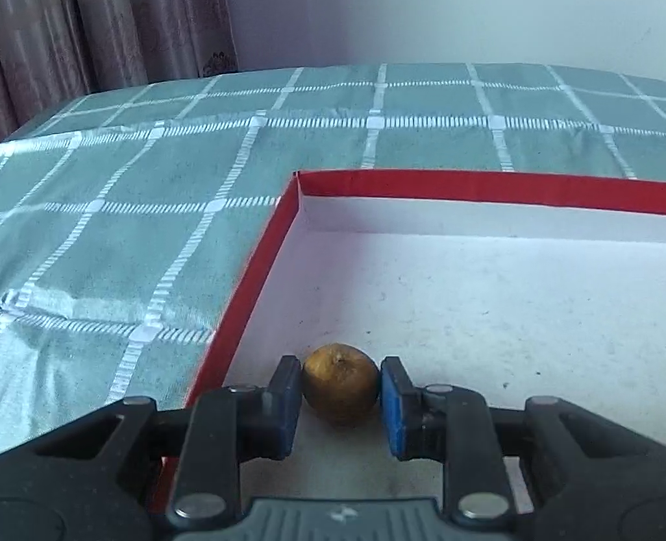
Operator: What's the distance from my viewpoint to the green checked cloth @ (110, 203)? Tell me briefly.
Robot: The depth of the green checked cloth @ (110, 203) is 11.8 inches.
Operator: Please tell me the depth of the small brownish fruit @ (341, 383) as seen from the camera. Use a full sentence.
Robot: The small brownish fruit @ (341, 383) is at a depth of 5.7 inches.
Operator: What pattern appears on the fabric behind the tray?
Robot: White checked lines
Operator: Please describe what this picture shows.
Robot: A dark gripper holds a small, round, brownish object over a white tray with a red rim, with a checked cloth and a curtain in the background.
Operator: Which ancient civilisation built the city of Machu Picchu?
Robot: The Inca civilisation
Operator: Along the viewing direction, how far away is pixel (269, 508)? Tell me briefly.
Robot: The camera depth at pixel (269, 508) is 2.5 inches.
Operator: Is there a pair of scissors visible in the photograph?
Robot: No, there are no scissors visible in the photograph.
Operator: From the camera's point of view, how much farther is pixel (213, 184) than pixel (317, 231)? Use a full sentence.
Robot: How much farther pixel (213, 184) is than pixel (317, 231) from the camera: 2.3 inches.
